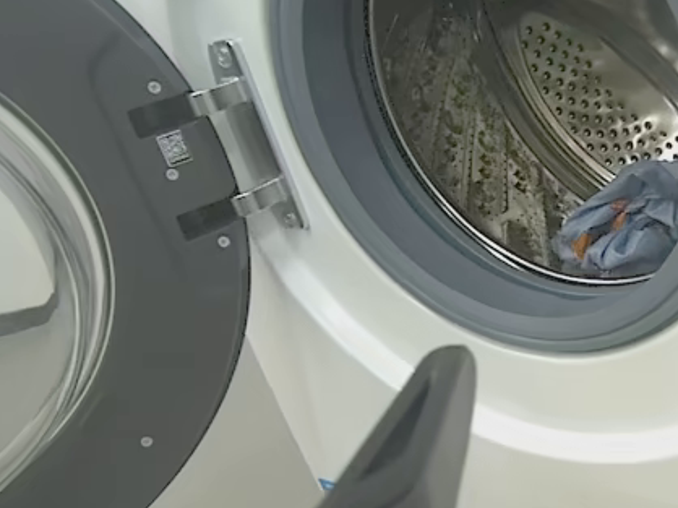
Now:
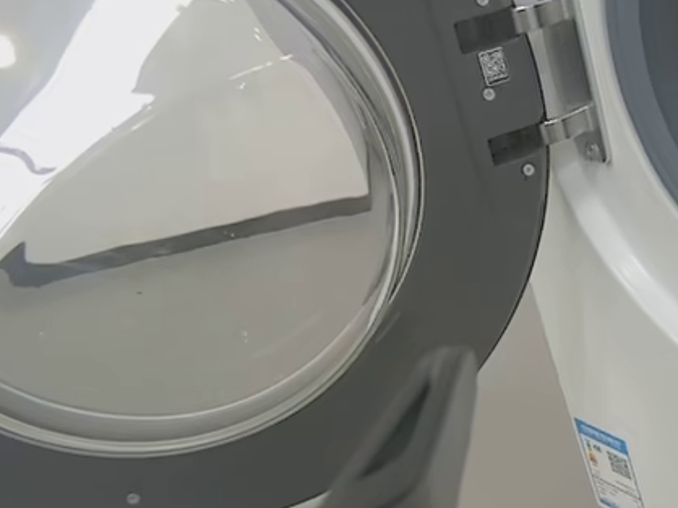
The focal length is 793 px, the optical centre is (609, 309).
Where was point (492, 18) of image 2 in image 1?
[168, 104]
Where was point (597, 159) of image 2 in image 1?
[296, 226]
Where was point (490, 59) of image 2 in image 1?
[169, 141]
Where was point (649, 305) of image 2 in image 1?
[365, 356]
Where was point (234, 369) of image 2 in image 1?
out of view
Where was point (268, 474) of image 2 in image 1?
out of view
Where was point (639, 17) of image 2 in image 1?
[311, 96]
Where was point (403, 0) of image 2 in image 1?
[71, 93]
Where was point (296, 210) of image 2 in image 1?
out of view
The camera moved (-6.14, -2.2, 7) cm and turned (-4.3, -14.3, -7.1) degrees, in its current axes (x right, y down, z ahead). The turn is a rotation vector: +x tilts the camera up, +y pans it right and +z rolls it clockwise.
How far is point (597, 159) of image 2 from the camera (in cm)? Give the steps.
In image 1: (296, 226)
Lens distortion: small
With the camera's turn undone = (296, 226) rotated by (4.3, 14.3, 7.1) degrees = (521, 148)
Parallax in x = 521 − 597 = -76 px
Pixels from centre = 521 − 609 = -88 px
Depth = (focal length × move right − pixels from centre × move ahead) / parallax = (793 × (-6.14) − (-88) × 7) / (-76) = (-4869.02 − (-616)) / (-76) = -4253.02 / (-76) = 56.0 cm
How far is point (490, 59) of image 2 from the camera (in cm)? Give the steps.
In image 1: (169, 141)
Lens distortion: small
With the camera's turn undone = (169, 141) rotated by (4.3, 14.3, 7.1) degrees = (419, 59)
Parallax in x = 419 − 490 = -71 px
Pixels from centre = 419 − 609 = -190 px
Depth = (focal length × move right − pixels from centre × move ahead) / parallax = (793 × (-6.14) − (-190) × 7) / (-71) = (-4869.02 − (-1330)) / (-71) = -3539.02 / (-71) = 49.8 cm
